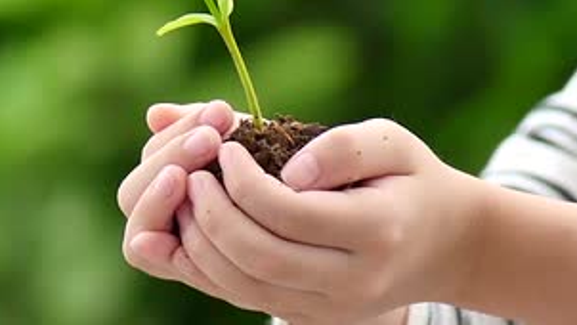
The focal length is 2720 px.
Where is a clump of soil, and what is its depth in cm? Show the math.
Position in the image: (272, 142)
Opposite edges: (207, 167), (327, 127)
Apparent size = sqrt((327 - 207)^2 + (167 - 127)^2) = 126 px
Real size: about 4.2 cm
Depth = focal length * real size / apparent size = 2720 * 4.2 / 126 = 90.7 cm
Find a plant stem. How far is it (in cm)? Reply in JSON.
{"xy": [234, 54], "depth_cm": 92.7}
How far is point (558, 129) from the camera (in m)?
1.073
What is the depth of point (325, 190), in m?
0.869
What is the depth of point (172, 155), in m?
0.884
